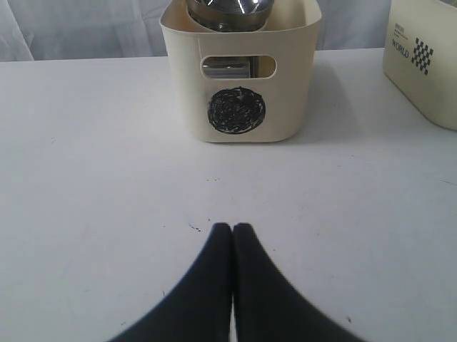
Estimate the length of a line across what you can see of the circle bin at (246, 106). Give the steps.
True size ≈ 15.8 cm
Edge pixels: (171, 71), (311, 71)
Apparent size = 311 - 171 = 140 px
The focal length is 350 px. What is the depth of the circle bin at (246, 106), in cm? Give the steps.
Distance = focal length × true size / apparent size = 350 × 15.8 / 140 = 39.5 cm
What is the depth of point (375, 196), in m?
0.36
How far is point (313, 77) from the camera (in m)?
0.60
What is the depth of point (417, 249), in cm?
30.2
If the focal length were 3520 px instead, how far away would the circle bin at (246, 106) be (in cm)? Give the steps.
Distance = focal length × true size / apparent size = 3520 × 15.8 / 140 = 397.3 cm
